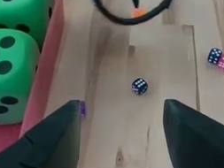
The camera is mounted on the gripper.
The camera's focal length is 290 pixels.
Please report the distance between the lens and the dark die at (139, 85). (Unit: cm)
33.4 centimetres.
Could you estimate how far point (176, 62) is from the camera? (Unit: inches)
That's 14.4 inches.
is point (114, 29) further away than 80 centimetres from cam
Nope.
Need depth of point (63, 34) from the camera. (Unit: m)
About 0.403 metres from the camera.
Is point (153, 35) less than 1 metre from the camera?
Yep.
